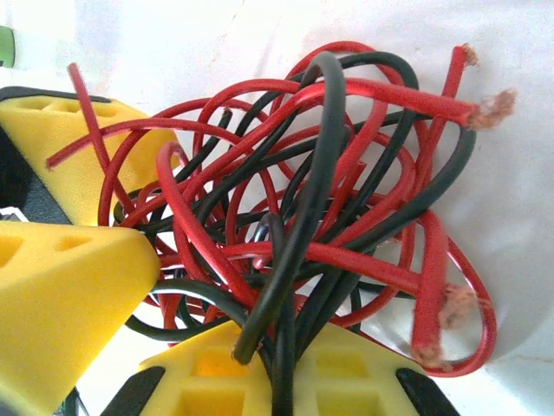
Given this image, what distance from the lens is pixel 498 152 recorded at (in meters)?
0.09

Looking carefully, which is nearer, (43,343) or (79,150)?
(43,343)

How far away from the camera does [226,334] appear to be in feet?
0.25

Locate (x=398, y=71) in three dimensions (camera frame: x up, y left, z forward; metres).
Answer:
(0.036, -0.032, 0.091)

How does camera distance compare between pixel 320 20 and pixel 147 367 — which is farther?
pixel 320 20

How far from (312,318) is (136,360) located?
0.23m

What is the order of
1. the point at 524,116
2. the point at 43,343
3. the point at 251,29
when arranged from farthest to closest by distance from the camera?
the point at 251,29 > the point at 524,116 > the point at 43,343

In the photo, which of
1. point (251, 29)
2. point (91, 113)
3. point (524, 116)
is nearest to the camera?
point (524, 116)

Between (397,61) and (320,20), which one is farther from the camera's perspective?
(320,20)

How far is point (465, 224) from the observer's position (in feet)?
0.30

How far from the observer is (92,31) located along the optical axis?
0.842ft

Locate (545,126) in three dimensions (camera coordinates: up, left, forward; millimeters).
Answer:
(19, -63, 79)

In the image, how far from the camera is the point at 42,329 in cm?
6.1

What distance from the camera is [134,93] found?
8.51 inches

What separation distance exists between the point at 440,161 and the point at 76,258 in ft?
0.30

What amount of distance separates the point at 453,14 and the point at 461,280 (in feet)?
0.24

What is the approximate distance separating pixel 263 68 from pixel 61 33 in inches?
10.59

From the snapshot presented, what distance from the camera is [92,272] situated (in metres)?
0.07

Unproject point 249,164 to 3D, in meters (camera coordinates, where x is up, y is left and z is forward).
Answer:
(0.013, 0.008, 0.104)

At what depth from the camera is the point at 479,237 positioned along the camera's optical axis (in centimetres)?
9.0

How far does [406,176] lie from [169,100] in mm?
148

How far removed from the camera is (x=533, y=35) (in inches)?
3.13

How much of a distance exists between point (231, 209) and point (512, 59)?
8.9cm
